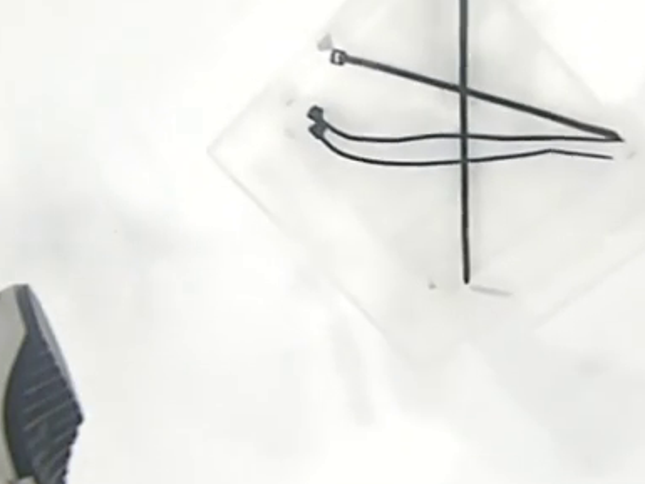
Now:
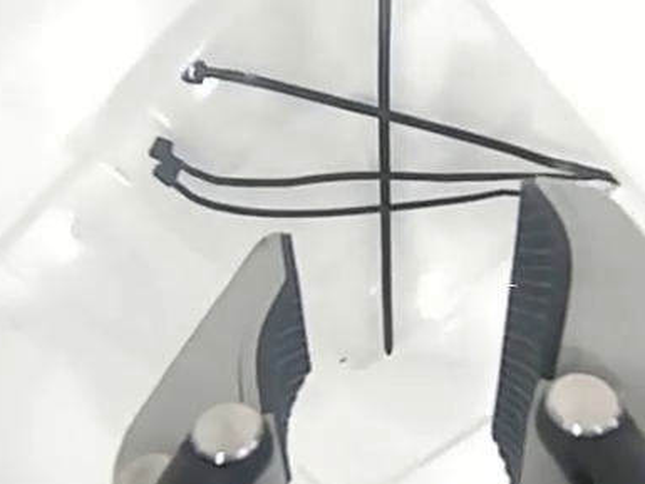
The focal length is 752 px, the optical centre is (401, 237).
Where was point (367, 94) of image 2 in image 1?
[452, 76]
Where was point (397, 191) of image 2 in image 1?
[473, 148]
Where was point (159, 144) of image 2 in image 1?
[314, 110]
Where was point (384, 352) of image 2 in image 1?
[463, 281]
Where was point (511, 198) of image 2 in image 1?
[558, 158]
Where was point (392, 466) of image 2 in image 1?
[469, 388]
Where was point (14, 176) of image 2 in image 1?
[220, 129]
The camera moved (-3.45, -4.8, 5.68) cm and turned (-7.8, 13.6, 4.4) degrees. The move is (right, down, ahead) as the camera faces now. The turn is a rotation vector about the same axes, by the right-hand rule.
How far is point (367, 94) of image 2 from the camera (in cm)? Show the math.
Same point in image 1: (452, 76)
Lens distortion: small
Without the rotation = (452, 76) rotated by (7.8, -13.6, -4.4) degrees = (253, -35)
Parallax in y = -35 - 94 = -129 px
Pixels from centre = -35 - 237 = -272 px
Depth = (focal length * move down - pixels from centre * move ahead) / parallax = (752 * (-4.8) - (-272) * 5.68) / (-129) = (-3609.6 - (-1544.96)) / (-129) = -2064.64 / (-129) = 16.0 cm
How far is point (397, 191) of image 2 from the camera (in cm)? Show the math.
Same point in image 1: (473, 148)
Lens distortion: small
Without the rotation = (473, 148) rotated by (7.8, -13.6, -4.4) degrees = (282, 42)
Parallax in y = 42 - 191 = -149 px
Pixels from centre = 42 - 237 = -195 px
Depth = (focal length * move down - pixels from centre * move ahead) / parallax = (752 * (-4.8) - (-195) * 5.68) / (-149) = (-3609.6 - (-1107.6)) / (-149) = -2502 / (-149) = 16.8 cm
